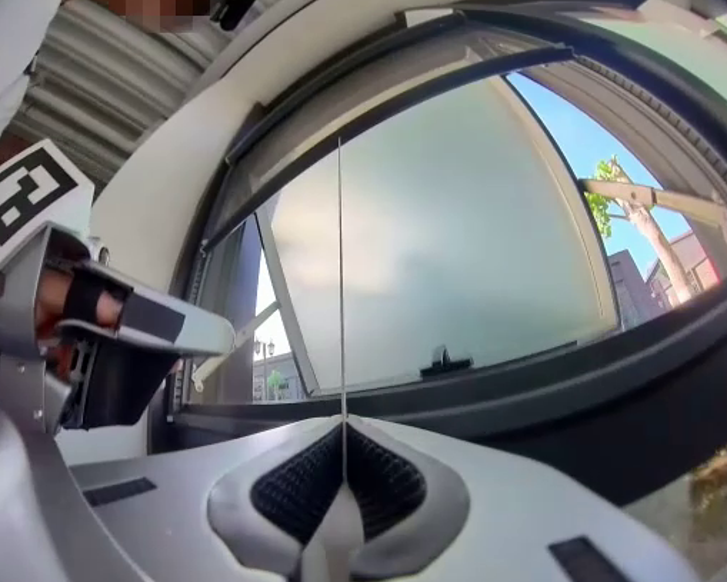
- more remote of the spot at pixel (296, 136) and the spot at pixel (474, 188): The spot at pixel (296, 136)
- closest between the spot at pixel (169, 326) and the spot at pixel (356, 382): The spot at pixel (169, 326)
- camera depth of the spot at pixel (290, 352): 0.60 metres
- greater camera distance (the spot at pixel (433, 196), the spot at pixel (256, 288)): The spot at pixel (256, 288)
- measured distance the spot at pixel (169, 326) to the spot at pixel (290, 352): 0.54 metres
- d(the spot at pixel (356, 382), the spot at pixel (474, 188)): 0.56 metres
